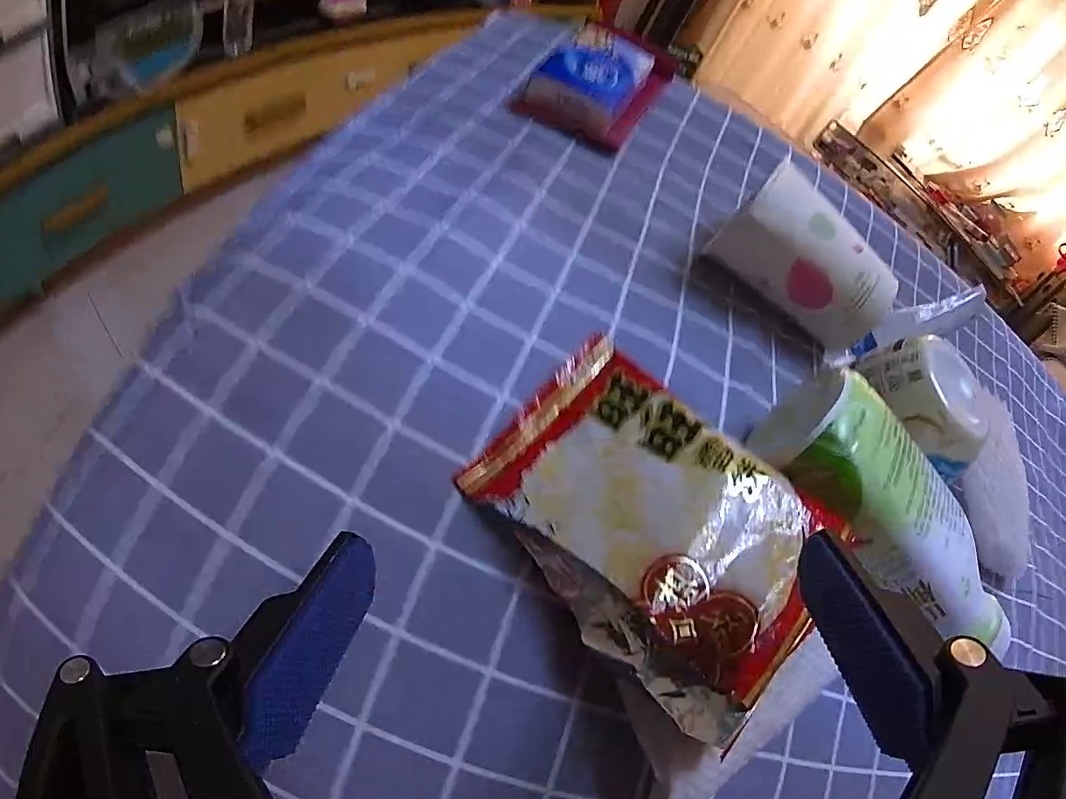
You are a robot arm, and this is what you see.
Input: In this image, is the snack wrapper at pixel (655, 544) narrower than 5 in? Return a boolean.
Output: True
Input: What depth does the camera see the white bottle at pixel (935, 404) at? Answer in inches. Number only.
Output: 7.2
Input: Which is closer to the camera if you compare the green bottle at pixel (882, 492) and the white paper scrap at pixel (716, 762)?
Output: white paper scrap
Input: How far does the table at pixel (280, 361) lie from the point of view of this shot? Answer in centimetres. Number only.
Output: 13.3
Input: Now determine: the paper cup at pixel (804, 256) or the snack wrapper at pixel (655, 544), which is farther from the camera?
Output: paper cup
